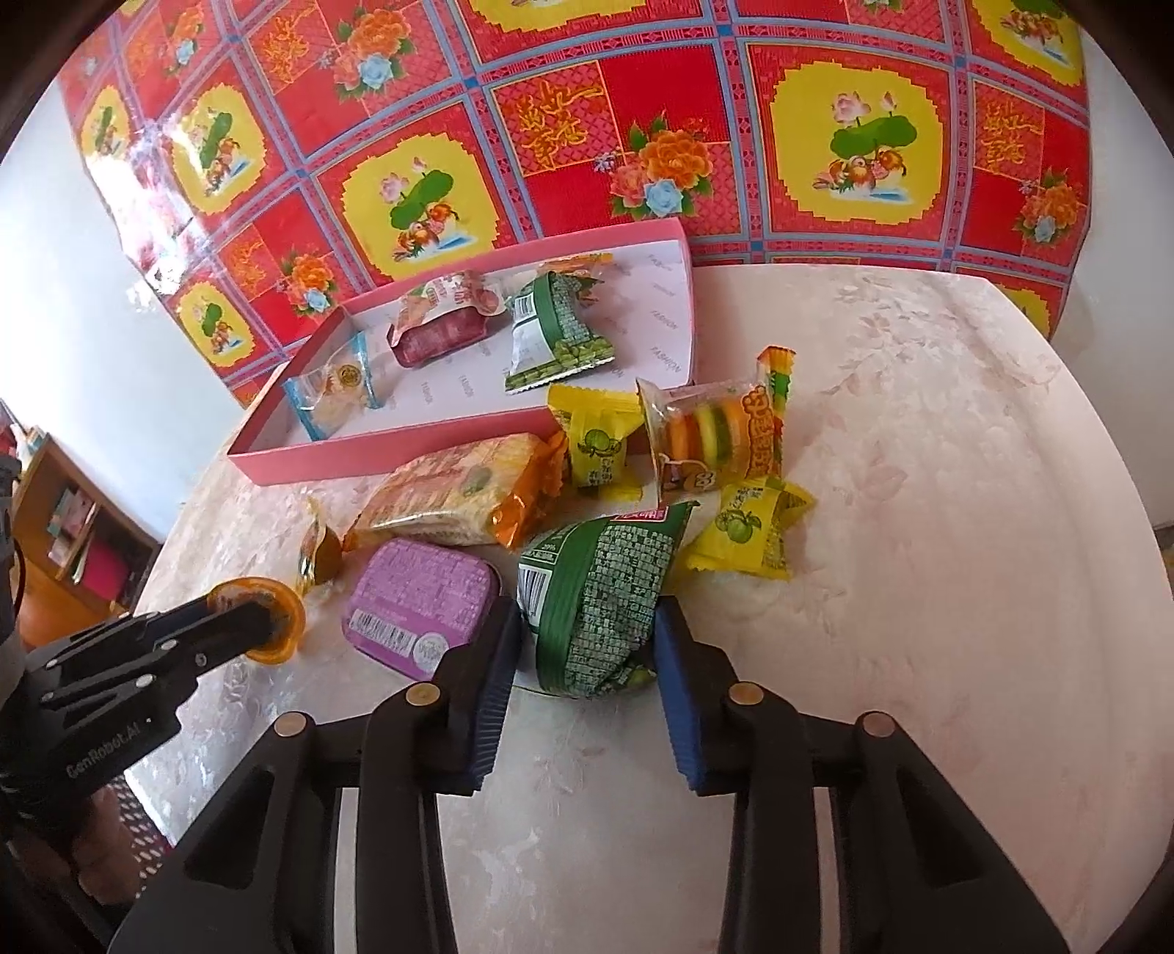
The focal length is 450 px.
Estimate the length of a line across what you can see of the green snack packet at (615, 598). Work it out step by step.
Physical span ~ 4.7 cm
Opposite edges: (600, 517), (633, 686)
Span in pixels = sqrt((633 - 600)**2 + (686 - 517)**2) = 172 px
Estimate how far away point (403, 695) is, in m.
0.074
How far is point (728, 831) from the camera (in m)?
0.090
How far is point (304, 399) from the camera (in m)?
0.232
